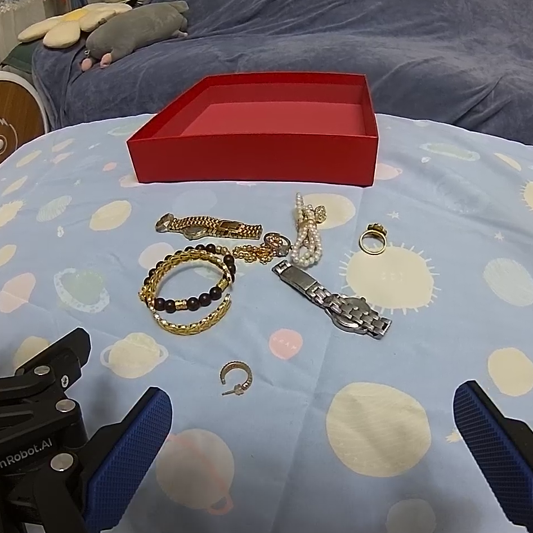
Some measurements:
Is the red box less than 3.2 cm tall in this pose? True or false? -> False.
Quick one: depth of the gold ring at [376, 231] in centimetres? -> 25.5 cm.
